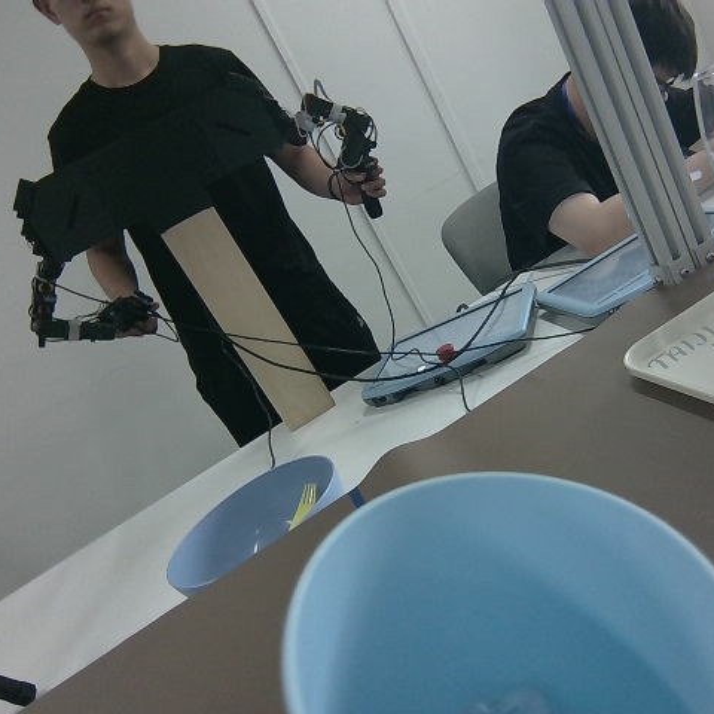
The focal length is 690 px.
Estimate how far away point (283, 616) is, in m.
0.504
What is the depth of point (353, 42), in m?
2.340
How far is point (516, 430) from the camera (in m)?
0.582
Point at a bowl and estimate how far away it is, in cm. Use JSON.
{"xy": [252, 519], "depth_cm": 77.7}
